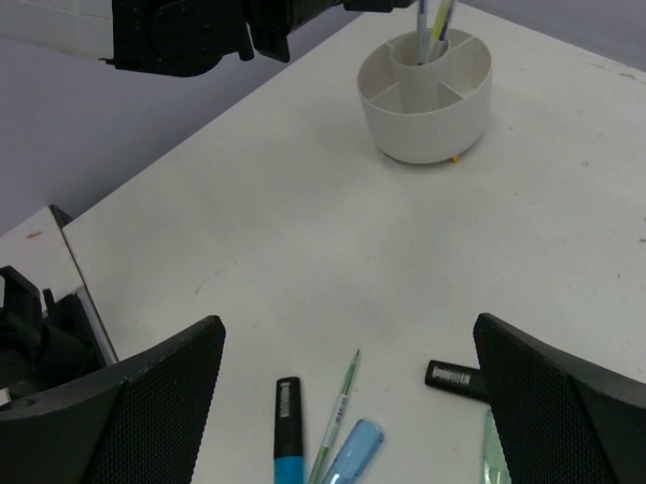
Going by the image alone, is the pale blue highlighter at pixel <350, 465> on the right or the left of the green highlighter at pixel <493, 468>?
Left.

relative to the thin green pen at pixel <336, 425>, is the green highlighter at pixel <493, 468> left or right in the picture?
Right.

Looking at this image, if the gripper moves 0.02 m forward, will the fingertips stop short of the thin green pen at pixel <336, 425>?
Yes.

